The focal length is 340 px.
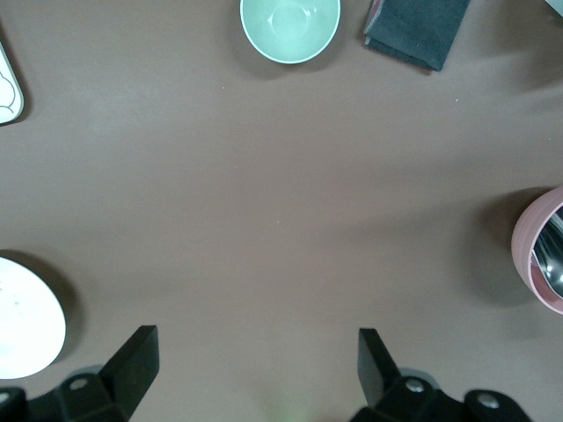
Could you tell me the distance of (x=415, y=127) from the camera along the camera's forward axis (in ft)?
1.618

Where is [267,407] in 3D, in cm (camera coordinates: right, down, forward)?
(-2.9, 35.8, 62.0)

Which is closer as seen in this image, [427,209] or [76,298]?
[427,209]

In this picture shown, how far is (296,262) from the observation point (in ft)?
1.793

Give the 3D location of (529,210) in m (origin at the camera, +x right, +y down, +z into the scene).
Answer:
(0.349, -0.003, 0.479)

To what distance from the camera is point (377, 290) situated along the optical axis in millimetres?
560

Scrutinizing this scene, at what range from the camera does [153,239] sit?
0.537 meters

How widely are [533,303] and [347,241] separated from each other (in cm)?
33.7

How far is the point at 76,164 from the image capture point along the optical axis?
0.507m

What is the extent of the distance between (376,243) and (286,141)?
8.42 inches

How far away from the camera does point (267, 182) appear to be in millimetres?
514

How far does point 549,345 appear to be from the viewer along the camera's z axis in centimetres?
58.6

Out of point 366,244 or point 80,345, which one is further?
point 80,345

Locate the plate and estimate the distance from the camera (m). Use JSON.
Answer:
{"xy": [26, 317], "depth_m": 0.563}

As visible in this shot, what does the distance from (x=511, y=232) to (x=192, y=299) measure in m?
0.525

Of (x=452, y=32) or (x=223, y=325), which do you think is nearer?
(x=452, y=32)

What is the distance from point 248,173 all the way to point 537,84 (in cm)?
43.2

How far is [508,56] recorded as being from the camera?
0.469 m
